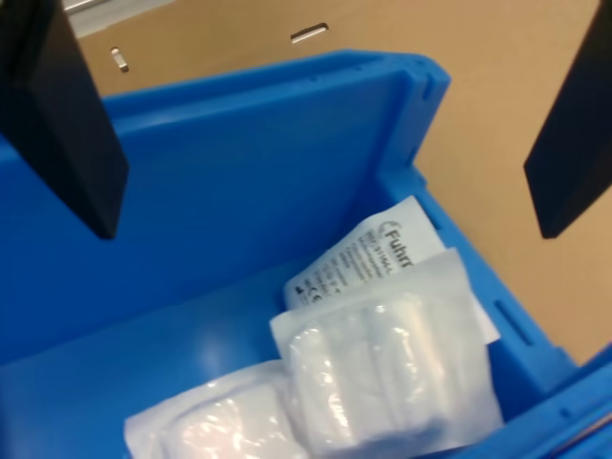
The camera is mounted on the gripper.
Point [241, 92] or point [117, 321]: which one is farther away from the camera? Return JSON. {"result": "point [117, 321]"}
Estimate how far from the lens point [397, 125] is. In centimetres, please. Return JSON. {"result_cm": 25}
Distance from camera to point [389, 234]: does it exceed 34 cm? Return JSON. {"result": false}
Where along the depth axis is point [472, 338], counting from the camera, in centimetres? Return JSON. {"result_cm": 22}
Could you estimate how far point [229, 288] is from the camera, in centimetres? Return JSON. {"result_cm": 30}
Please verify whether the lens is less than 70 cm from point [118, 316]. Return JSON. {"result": true}
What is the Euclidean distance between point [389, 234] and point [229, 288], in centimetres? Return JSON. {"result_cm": 9}
